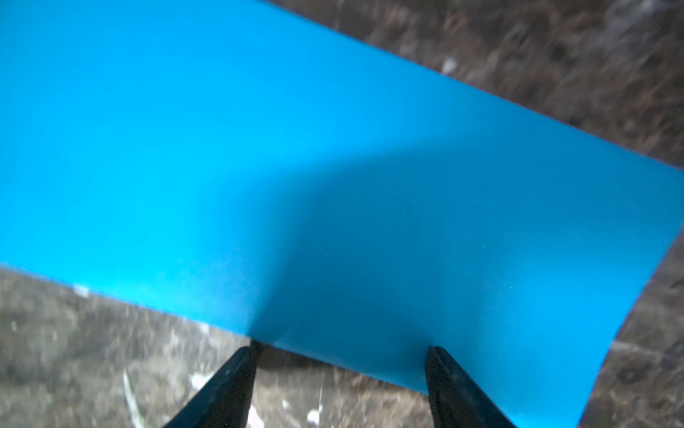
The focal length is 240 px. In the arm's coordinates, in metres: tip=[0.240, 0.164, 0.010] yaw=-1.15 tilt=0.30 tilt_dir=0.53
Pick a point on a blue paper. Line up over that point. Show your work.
Blue paper: pixel (264, 182)
Going straight down, the gripper lands at: (339, 356)
Offset right in the image ≈ -0.026 m
Offset up in the image ≈ 0.063 m
Image right, in the arm's axes = (cos(yaw), sin(yaw)) = (cos(-1.15), sin(-1.15)) = (0.408, -0.913)
Image up, in the arm's axes = (-sin(yaw), cos(yaw)) = (0.913, 0.408)
Move = offset right × image right + offset up × image up = -0.026 × (0.408, -0.913) + 0.063 × (0.913, 0.408) = (0.047, 0.049) m
New position = tip + move = (0.240, 0.164) + (0.047, 0.049) = (0.287, 0.213) m
Length of the move = √(0.047² + 0.049²) = 0.068 m
Lined up to begin with (within 0.02 m)? 0.068 ≥ 0.02, so no
